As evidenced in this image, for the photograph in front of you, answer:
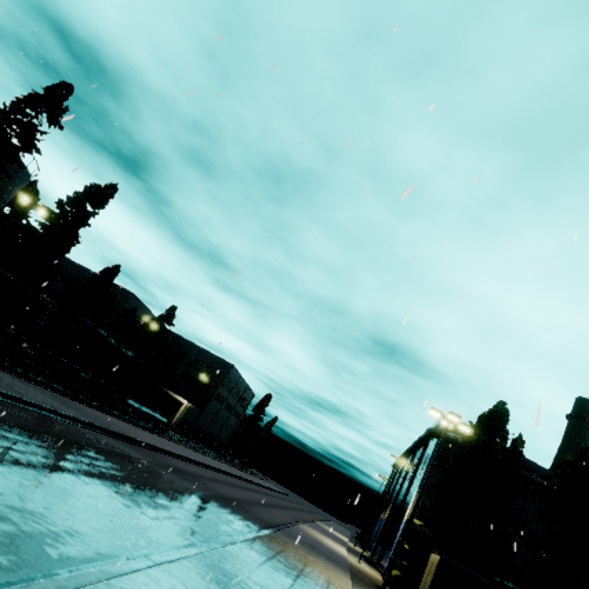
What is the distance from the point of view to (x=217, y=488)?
34539mm

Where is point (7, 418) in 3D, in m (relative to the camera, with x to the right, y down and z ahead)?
(-10.13, 4.40, 17.07)

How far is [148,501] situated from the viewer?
667 inches

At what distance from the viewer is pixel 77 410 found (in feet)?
96.2

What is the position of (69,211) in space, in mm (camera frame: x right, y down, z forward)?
(-20401, -7716, 42565)

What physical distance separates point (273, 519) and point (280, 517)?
5.32 meters

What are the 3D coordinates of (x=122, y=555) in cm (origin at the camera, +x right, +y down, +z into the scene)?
(-367, 565, 1025)

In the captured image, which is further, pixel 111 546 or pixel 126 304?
pixel 126 304

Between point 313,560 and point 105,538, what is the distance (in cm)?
1704

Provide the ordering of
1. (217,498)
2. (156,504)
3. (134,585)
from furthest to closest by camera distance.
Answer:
(217,498), (156,504), (134,585)

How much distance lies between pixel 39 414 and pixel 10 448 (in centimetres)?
911

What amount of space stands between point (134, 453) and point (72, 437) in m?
7.48

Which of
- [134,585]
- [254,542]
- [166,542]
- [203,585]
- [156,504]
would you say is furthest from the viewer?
[254,542]

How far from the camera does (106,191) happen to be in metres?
43.5

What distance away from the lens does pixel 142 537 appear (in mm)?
12354

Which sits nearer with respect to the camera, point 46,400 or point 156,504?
point 156,504

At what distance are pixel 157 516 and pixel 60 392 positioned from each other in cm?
2231

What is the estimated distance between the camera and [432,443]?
170 ft

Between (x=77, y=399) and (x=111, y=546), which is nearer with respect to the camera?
(x=111, y=546)

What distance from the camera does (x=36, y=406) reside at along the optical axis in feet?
72.8

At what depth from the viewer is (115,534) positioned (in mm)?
11330

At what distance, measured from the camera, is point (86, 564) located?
337 inches

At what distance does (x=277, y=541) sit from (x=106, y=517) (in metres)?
14.0
